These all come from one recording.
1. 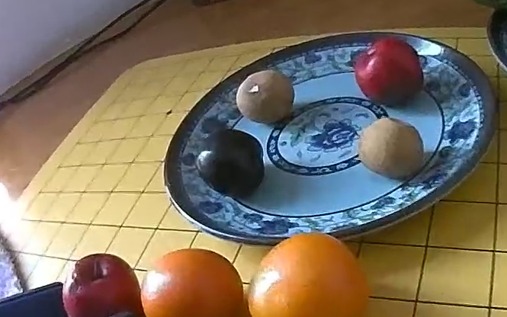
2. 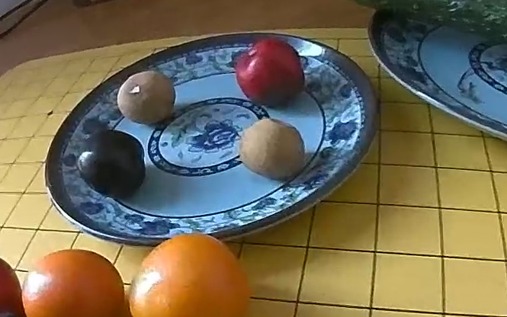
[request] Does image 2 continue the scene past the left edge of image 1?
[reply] No.
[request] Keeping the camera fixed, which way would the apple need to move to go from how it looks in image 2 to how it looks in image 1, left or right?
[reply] Right.
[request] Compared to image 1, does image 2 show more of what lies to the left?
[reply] No.
